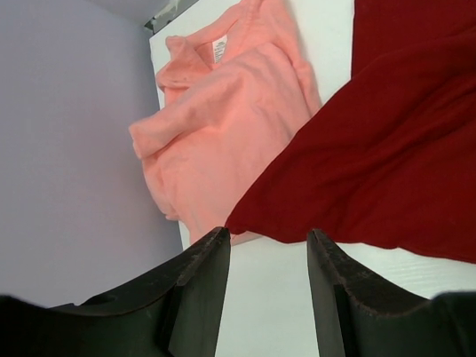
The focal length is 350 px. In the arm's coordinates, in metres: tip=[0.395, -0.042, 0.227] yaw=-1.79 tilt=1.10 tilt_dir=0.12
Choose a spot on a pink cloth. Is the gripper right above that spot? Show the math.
Pink cloth: at (234, 111)
Spot straight below the gripper: (394, 231)
Gap right in the image ~ -0.160 m
Gap up in the image ~ 0.132 m
Image right, in the arm's axes = (cos(yaw), sin(yaw)) = (cos(-1.79), sin(-1.79)) = (-0.217, -0.976)
Image up, in the arm's axes = (-sin(yaw), cos(yaw)) = (0.976, -0.217)
Move = gap right * image right + gap up * image up = -0.160 * (-0.217, -0.976) + 0.132 * (0.976, -0.217) = (0.164, 0.128) m
Target = tip + move = (0.395, -0.042) + (0.164, 0.128) = (0.559, 0.086) m
Length of the move = sqrt(0.164**2 + 0.128**2) = 0.208 m
Lined up (within 0.02 m)? 0.208 >= 0.02, so no
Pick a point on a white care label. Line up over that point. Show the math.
White care label: at (219, 44)
Spot straight below the gripper: (394, 231)
Gap right in the image ~ -0.208 m
Gap up in the image ~ 0.239 m
Image right, in the arm's axes = (cos(yaw), sin(yaw)) = (cos(-1.79), sin(-1.79)) = (-0.217, -0.976)
Image up, in the arm's axes = (-sin(yaw), cos(yaw)) = (0.976, -0.217)
Move = gap right * image right + gap up * image up = -0.208 * (-0.217, -0.976) + 0.239 * (0.976, -0.217) = (0.278, 0.151) m
Target = tip + move = (0.395, -0.042) + (0.278, 0.151) = (0.673, 0.109) m
Length of the move = sqrt(0.278**2 + 0.151**2) = 0.316 m
Lined up before the move (within 0.02 m)? 0.316 >= 0.02, so no
